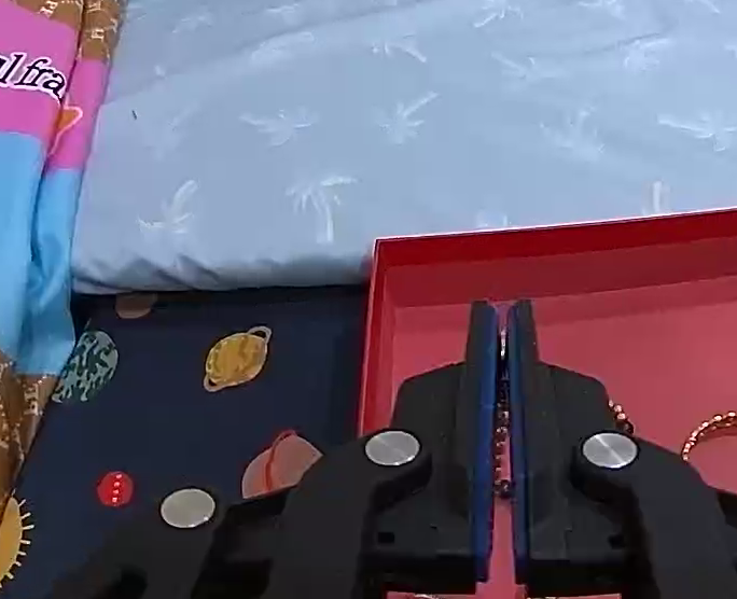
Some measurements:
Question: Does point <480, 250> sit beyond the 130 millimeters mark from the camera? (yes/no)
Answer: yes

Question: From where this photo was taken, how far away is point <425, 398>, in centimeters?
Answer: 10.0 centimeters

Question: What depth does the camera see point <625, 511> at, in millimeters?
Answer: 73 millimeters

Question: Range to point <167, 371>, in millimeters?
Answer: 346 millimeters

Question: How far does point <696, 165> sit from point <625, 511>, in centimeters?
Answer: 30.8 centimeters

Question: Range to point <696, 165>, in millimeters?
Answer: 325 millimeters

